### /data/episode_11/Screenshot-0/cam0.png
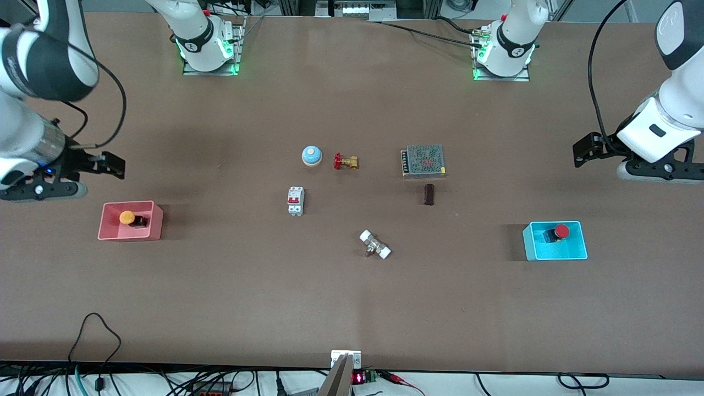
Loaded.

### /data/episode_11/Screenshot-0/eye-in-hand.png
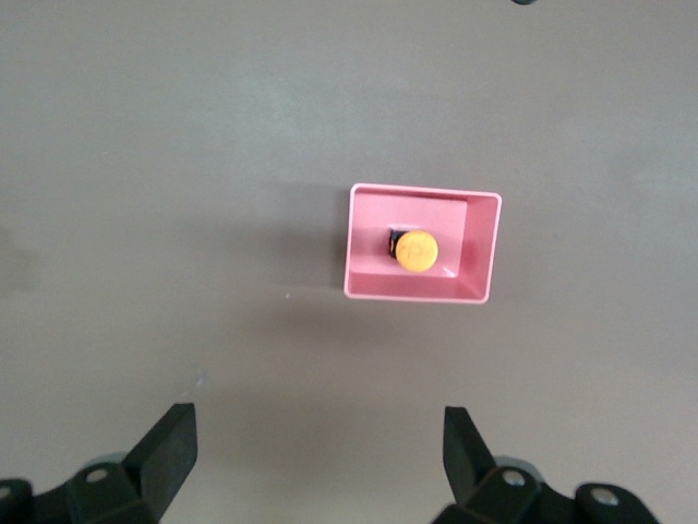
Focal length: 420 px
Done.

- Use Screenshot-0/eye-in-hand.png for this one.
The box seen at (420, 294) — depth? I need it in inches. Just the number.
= 16.9
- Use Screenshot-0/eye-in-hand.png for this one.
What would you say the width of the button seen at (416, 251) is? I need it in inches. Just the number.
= 1.6
